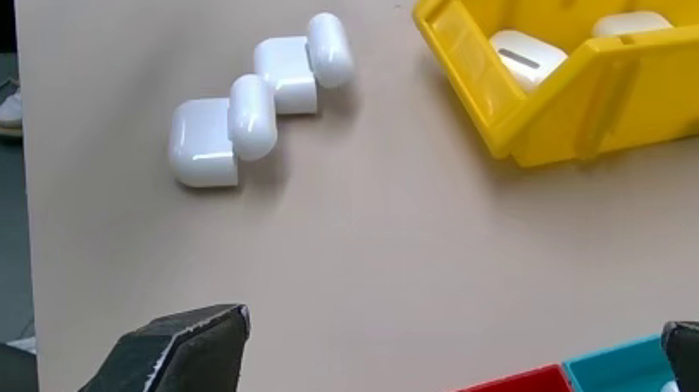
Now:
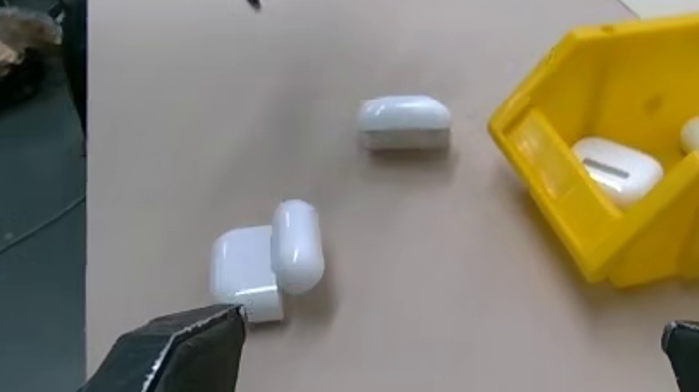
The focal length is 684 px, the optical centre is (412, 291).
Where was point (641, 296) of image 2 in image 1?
[542, 176]
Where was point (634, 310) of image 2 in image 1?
[534, 187]
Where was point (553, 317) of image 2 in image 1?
[462, 191]
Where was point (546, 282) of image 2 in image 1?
[458, 161]
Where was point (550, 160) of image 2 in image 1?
[466, 48]
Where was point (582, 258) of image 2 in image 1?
[489, 137]
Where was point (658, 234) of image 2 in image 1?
[557, 118]
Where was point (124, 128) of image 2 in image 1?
[52, 0]
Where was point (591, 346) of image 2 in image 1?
[494, 216]
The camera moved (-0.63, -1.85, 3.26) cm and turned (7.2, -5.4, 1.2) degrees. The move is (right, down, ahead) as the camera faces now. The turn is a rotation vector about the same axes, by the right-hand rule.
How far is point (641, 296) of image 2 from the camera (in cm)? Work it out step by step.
In image 1: (542, 176)
Lens distortion: small
Corrected for the turn = (542, 176) rotated by (-7.2, 5.4, -1.2) degrees = (606, 258)
Shift in y = 258 − 296 = -38 px
Pixels from centre = 258 − 291 = -33 px
Depth = (focal length × move down − pixels from centre × move ahead) / shift = (684 × (-1.85) − (-33) × 3.26) / (-38) = (-1265.4 − (-107.58)) / (-38) = -1157.82 / (-38) = 30.5 cm
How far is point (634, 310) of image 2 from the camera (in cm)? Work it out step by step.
In image 1: (534, 187)
Lens distortion: small
Corrected for the turn = (534, 187) rotated by (-7.2, 5.4, -1.2) degrees = (599, 269)
Shift in y = 269 − 310 = -41 px
Pixels from centre = 269 − 291 = -22 px
Depth = (focal length × move down − pixels from centre × move ahead) / shift = (684 × (-1.85) − (-22) × 3.26) / (-41) = (-1265.4 − (-71.72)) / (-41) = -1193.68 / (-41) = 29.1 cm
